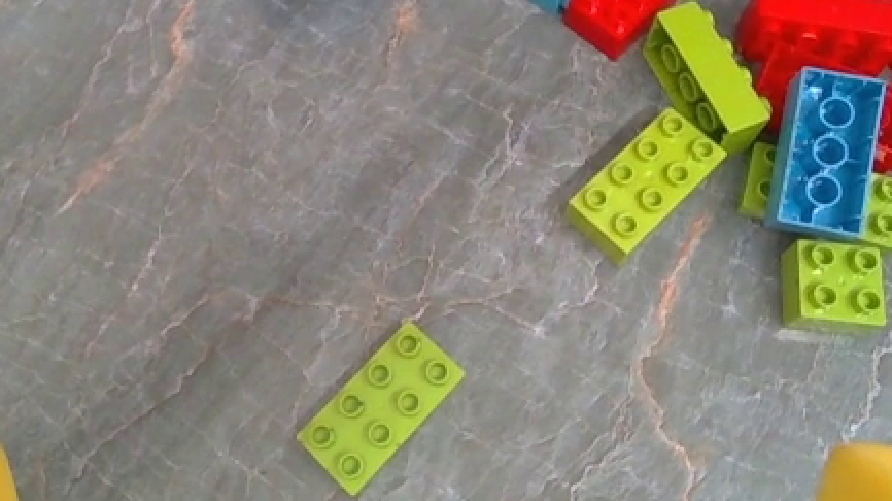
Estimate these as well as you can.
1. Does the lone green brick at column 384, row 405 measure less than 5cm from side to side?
Yes.
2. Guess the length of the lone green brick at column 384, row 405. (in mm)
64mm.
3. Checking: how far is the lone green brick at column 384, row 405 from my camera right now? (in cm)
The lone green brick at column 384, row 405 sits about 31.6cm away.
